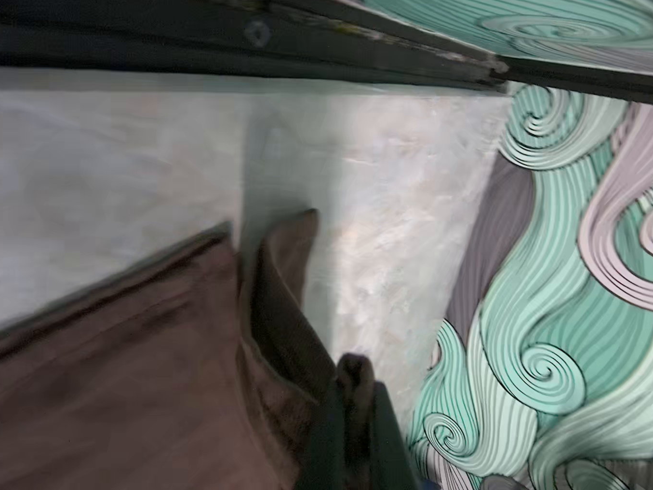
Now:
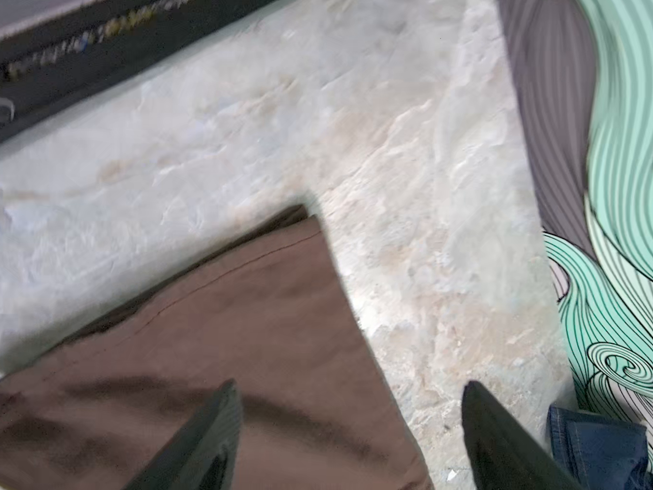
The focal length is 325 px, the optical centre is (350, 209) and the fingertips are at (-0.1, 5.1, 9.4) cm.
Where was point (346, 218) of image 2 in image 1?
[390, 251]
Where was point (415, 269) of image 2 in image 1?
[394, 309]
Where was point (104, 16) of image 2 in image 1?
[337, 15]
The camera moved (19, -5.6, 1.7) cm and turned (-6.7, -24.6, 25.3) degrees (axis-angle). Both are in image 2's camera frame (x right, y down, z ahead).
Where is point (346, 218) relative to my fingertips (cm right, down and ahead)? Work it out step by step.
Same point in image 1: (390, 251)
Lens distortion: small
Corrected for the turn = (390, 251) rotated by (6.7, 24.6, -25.3) degrees = (553, 158)
Parallax in x = 553 − 346 = 207 px
Pixels from centre = 553 − 350 = 203 px
Depth = (focal length × move right − pixels from centre × move ahead) ÷ parallax = (325 × 19 − 203 × 1.7) ÷ 207 = (6175 − 345.1) ÷ 207 = 5829.9 ÷ 207 = 28.2 cm
Right of the camera = (x − centre x) × depth ÷ focal length = (346 − 350) × 28.2 ÷ 325 = -0.3 cm
Down from the camera = (y − centre y) × depth ÷ focal length = (218 − 209) × 28.2 ÷ 325 = 0.8 cm
Offset = (right, down, depth) − fingertips = (-0.3, 0.8, 28.2) − (-0.1, 5.1, 9.4) = (-0.2, -4.3, 18.8) cm
Is that point where the fingertips would close? no
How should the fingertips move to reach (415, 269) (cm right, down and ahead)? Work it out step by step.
Same point in image 1: (394, 309)
Lens distortion: small
Corrected for the turn = (394, 309) rotated by (6.7, 24.6, -25.3) degrees = (587, 218)
Parallax in x = 587 − 415 = 172 px
Pixels from centre = 587 − 350 = 237 px
Depth = (focal length × move right − pixels from centre × move ahead) ÷ parallax = (325 × 19 − 237 × 1.7) ÷ 172 = (6175 − 402.9) ÷ 172 = 5772.1 ÷ 172 = 33.6 cm
Right of the camera ≈ 6.7 cm
Down from the camera ≈ 5.8 cm
Offset = (right, down, depth) − fingertips = (6.7, 5.8, 33.6) − (-0.1, 5.1, 9.4) = (6.8, 0.7, 24.2) cm
Is that point where the fingertips would close? no
